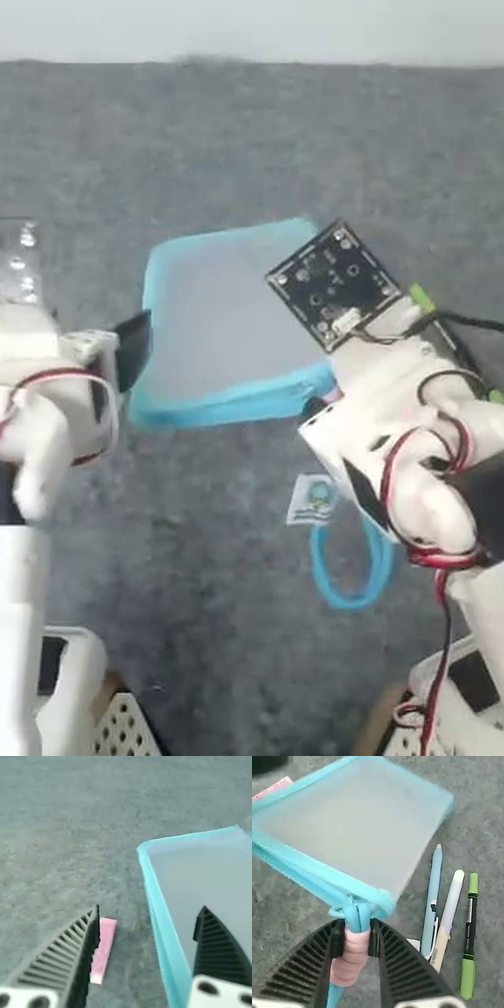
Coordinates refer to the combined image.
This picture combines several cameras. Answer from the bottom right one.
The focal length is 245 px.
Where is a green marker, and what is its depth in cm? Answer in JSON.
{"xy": [469, 931], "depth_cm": 27.4}
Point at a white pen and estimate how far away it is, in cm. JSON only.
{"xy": [449, 914], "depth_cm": 27.4}
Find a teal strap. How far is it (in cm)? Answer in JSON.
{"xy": [356, 914], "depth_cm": 12.9}
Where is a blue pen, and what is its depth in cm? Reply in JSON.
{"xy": [432, 898], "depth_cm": 27.7}
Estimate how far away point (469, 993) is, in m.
0.258
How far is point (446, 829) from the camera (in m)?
0.302
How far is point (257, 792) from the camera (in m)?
0.288
